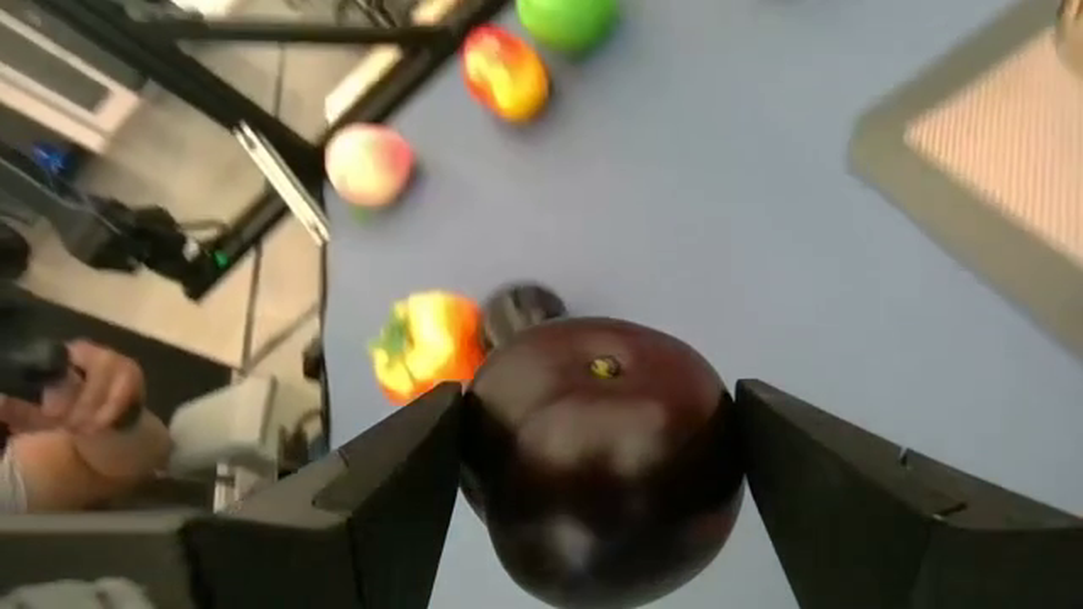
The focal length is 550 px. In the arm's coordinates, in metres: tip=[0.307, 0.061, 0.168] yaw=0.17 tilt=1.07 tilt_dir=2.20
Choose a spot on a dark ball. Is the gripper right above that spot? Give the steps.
Dark ball: at (603, 444)
Spot straight below the gripper: (596, 399)
Offset right in the image ~ 0.009 m
Offset up in the image ~ -0.014 m
Image right, in the arm's axes = (cos(yaw), sin(yaw)) = (cos(0.17), sin(0.17)) = (0.986, 0.169)
Image up, in the arm's axes = (-sin(yaw), cos(yaw)) = (-0.169, 0.986)
Move = offset right * image right + offset up * image up = 0.009 * (0.986, 0.169) + (-0.014) * (-0.169, 0.986) = (0.011, -0.012) m
Goal = tip + move = (0.307, 0.061) + (0.011, -0.012) = (0.318, 0.049) m
Length of the move = sqrt(0.011**2 + (-0.012)**2) = 0.016 m
Lined up (within 0.02 m)? 0.016 < 0.02, so yes
